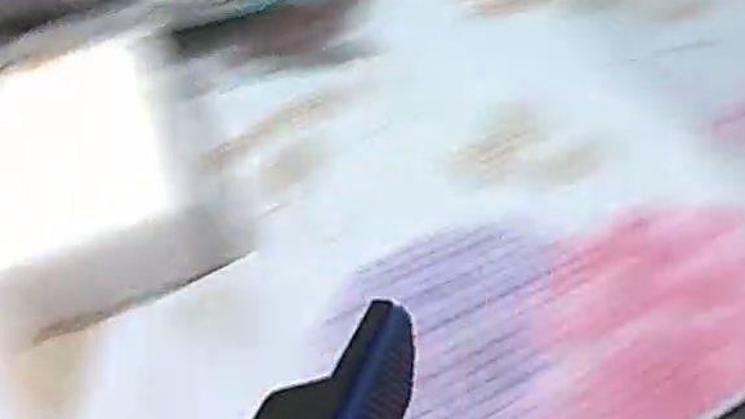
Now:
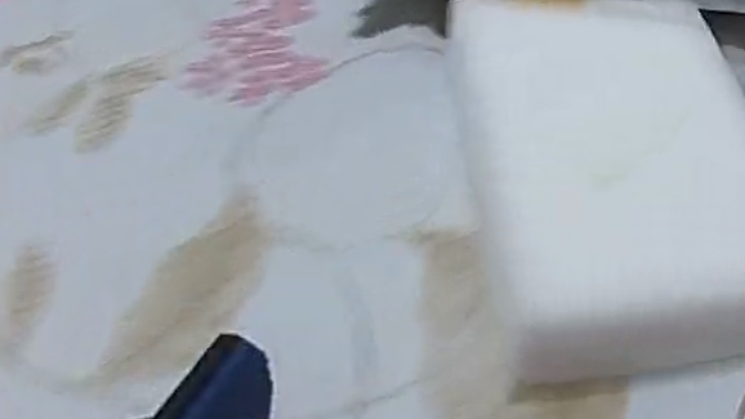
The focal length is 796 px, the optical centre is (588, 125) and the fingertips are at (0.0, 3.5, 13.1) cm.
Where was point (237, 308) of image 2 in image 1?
out of view
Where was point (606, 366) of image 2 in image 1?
[75, 303]
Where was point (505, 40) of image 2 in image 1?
[8, 96]
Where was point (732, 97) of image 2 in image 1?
[155, 94]
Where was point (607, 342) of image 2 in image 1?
[42, 293]
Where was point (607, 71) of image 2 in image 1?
[67, 98]
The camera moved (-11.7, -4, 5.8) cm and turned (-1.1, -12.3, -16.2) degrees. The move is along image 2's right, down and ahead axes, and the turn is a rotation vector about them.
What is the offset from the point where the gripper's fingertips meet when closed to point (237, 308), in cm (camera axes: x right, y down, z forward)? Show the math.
In image 1: out of view, so can't triangulate
Depth by eye ~ 16.7 cm
Right of the camera ~ -8.1 cm
Down from the camera ~ 4.2 cm
Offset = (right, down, depth) - fingertips = (-8.1, 4.2, 16.7) - (0.0, 3.5, 13.1) = (-8.1, 0.7, 3.6) cm
Between the fingers? no
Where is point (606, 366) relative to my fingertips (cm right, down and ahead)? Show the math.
In image 1: (75, 303)
Lens distortion: too large to triangulate
Depth by eye ~ 16.0 cm
Right of the camera ~ 0.4 cm
Down from the camera ~ 5.0 cm
Offset = (right, down, depth) - fingertips = (0.4, 5.0, 16.0) - (0.0, 3.5, 13.1) = (0.4, 1.5, 2.9) cm
Between the fingers? no
